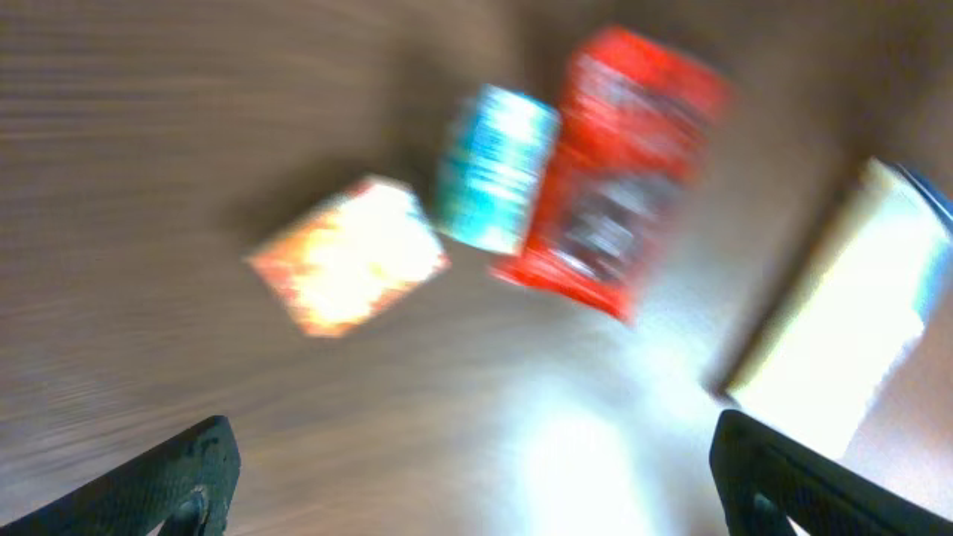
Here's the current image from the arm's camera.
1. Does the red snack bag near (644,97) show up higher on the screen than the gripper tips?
yes
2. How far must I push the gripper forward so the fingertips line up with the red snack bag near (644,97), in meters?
0.220 meters
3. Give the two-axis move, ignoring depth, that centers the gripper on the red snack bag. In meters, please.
0.095 meters right, 0.039 meters up
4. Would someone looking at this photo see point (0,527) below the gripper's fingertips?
yes
